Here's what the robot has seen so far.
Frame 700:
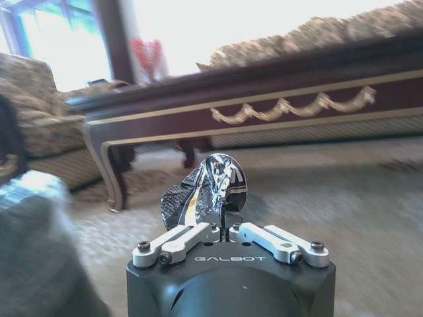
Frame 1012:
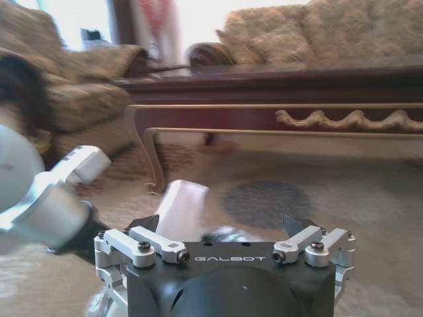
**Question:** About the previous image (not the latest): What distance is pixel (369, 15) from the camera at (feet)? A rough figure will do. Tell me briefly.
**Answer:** Pixel (369, 15) sits about 7 feet away.

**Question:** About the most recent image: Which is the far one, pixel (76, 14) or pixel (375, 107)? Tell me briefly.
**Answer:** Pixel (76, 14) is deeper.

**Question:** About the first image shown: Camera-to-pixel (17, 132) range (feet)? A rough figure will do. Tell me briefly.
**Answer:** About 4 feet from the camera.

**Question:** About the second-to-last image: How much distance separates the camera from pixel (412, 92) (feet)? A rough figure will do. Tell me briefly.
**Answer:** The camera is 2 feet from pixel (412, 92).

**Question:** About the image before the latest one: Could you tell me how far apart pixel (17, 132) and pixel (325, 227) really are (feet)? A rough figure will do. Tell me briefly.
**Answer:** Somewhere around 5 feet.

